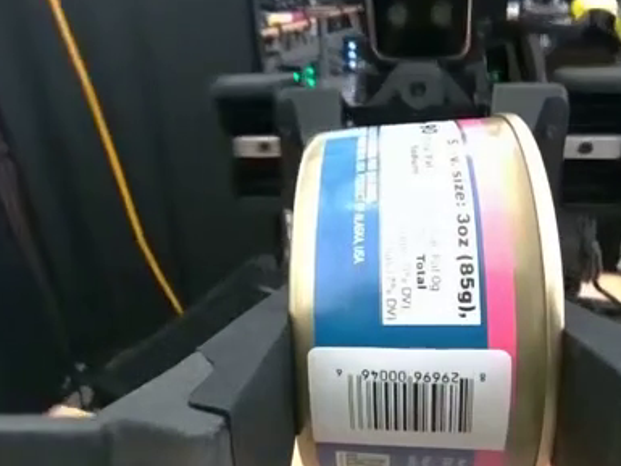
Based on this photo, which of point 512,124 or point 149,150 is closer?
point 512,124

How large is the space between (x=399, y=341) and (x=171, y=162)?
1827 millimetres

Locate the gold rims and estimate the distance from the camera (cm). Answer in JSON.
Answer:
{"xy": [307, 366], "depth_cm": 8.9}

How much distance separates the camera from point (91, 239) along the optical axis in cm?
180.0

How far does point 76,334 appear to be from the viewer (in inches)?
73.05

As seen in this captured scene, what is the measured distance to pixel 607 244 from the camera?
94.5 centimetres

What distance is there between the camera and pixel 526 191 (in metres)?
0.088

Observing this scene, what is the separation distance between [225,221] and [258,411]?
76.55 inches

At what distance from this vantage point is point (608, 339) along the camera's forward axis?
0.245 feet

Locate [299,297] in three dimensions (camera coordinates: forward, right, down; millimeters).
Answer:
(91, -2, 11)

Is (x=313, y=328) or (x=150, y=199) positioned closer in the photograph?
(x=313, y=328)

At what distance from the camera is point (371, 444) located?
8.9cm

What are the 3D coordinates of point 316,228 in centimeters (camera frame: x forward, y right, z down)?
(9.4, 0.1, -0.1)

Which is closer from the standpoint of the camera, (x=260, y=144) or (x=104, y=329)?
(x=260, y=144)

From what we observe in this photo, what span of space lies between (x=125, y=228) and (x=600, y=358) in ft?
6.214

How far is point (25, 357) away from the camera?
5.084 ft

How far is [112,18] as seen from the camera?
1.632 meters

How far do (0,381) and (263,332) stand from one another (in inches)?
62.22
